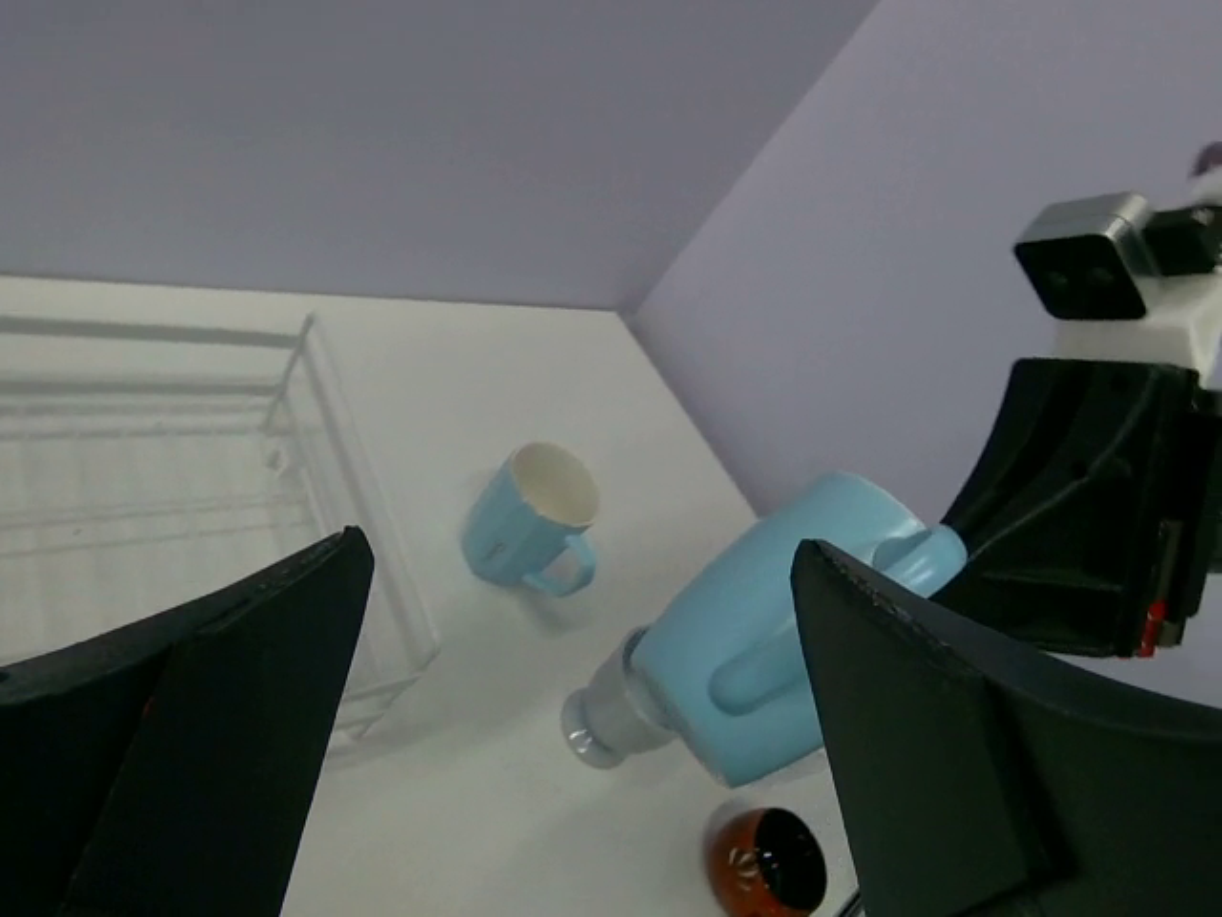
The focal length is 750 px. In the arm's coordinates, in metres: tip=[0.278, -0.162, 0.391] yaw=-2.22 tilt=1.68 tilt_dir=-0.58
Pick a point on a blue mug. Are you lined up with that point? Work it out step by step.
Blue mug: at (537, 507)
Spot straight below the gripper: below the image
Error right in the image: about 0.124 m
Error up in the image: about 0.310 m
Image right, in the arm's axes = (cos(yaw), sin(yaw)) = (cos(-2.22), sin(-2.22)) = (-0.605, -0.797)
Image up, in the arm's axes = (-sin(yaw), cos(yaw)) = (0.797, -0.605)
Move = error right * image right + error up * image up = 0.124 * (-0.605, -0.797) + 0.310 * (0.797, -0.605) = (0.172, -0.286) m
Target = tip + move = (0.278, -0.162) + (0.172, -0.286) = (0.450, -0.448) m
Length of the move = sqrt(0.172^2 + (-0.286)^2) = 0.334 m
Lined up (within 0.02 m)? 0.334 >= 0.02, so no
